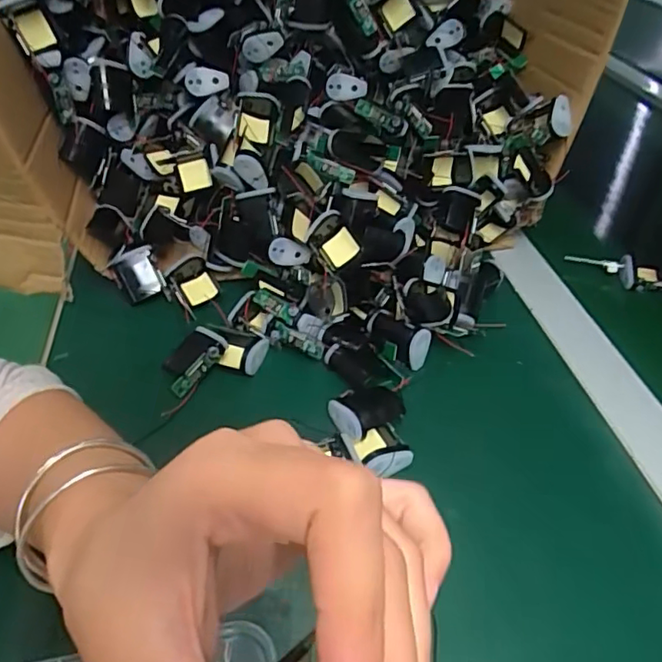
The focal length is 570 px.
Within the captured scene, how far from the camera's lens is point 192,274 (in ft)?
1.612

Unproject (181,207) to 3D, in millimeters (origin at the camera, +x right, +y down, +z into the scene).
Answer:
(-133, -110, 505)

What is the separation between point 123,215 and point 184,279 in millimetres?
78

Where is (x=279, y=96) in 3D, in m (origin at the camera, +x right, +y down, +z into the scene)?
(-0.044, -0.200, 0.479)

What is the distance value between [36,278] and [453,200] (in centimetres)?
35.9

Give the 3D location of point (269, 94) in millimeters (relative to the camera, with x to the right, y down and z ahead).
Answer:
(-52, -200, 475)

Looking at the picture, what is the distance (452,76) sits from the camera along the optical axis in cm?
52.1

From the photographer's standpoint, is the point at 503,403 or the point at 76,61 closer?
the point at 503,403

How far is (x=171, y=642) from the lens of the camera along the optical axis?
126mm

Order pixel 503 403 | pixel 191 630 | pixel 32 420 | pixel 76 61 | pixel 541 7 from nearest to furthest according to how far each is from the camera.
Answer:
pixel 191 630 → pixel 32 420 → pixel 503 403 → pixel 76 61 → pixel 541 7

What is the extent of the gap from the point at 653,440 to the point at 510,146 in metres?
0.272

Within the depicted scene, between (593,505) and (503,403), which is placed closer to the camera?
(593,505)

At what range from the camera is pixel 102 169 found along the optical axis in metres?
0.493

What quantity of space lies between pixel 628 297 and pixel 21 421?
0.516 m

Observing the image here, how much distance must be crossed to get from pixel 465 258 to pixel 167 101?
0.295 metres

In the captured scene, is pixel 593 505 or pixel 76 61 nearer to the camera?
pixel 593 505

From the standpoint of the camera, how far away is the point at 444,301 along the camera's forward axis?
0.430 meters

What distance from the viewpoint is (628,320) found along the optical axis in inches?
21.50

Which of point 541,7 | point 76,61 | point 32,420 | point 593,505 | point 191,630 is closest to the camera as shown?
point 191,630

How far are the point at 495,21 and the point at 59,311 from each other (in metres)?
0.470

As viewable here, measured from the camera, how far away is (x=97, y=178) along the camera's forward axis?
1.632 feet

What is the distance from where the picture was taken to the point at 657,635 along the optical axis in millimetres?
309

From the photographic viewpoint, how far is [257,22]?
46.0cm
